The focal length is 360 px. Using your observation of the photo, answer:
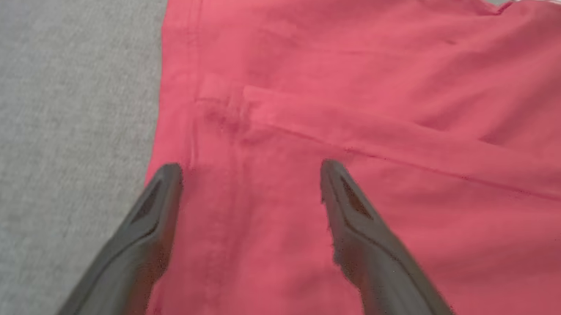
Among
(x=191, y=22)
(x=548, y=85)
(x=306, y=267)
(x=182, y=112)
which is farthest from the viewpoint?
(x=548, y=85)

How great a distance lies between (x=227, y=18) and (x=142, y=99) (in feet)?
0.208

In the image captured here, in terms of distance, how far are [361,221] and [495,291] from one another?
80mm

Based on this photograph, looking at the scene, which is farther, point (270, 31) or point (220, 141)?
point (270, 31)

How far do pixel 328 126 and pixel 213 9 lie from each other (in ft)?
0.287

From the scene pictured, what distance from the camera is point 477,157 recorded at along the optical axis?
153mm

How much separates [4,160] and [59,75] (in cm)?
4.2

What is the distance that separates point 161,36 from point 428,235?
139mm

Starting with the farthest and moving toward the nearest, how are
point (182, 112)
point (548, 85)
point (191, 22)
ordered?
point (548, 85) → point (191, 22) → point (182, 112)

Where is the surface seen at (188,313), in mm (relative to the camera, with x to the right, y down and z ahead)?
(-25, 43, 98)

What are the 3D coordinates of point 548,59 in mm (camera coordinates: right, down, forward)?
(153, -56, 211)

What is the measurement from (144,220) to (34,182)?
5.9cm

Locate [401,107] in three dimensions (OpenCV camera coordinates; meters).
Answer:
(0.055, -0.023, 0.169)

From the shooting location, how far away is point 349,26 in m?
0.198

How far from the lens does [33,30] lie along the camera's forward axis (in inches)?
5.73

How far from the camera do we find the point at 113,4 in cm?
16.8

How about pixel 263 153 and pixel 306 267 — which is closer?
pixel 306 267

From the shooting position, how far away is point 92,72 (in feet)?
0.461

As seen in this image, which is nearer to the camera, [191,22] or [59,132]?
[59,132]

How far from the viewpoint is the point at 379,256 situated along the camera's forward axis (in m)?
0.077

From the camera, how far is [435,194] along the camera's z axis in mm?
143

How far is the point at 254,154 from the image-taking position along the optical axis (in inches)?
5.23

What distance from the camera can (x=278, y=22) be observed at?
179 mm
